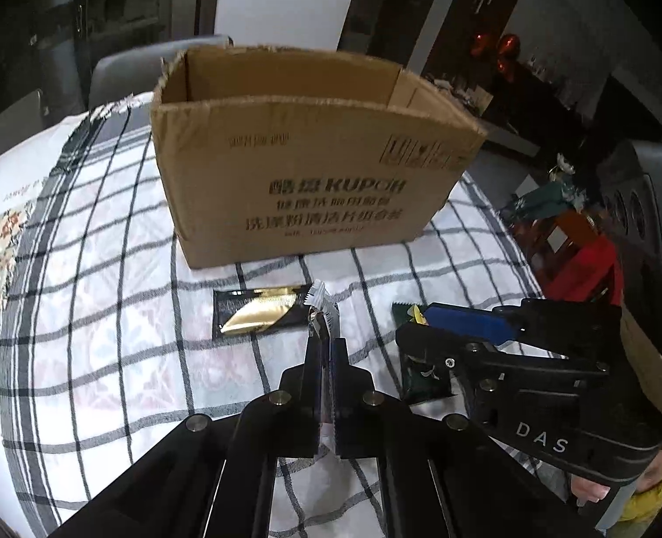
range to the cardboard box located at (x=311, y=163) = 0.15 meters
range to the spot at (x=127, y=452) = 0.12 meters
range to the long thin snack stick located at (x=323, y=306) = 0.13 meters
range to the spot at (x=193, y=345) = 0.18 meters
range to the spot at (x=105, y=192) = 0.24 meters
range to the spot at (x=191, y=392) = 0.16 meters
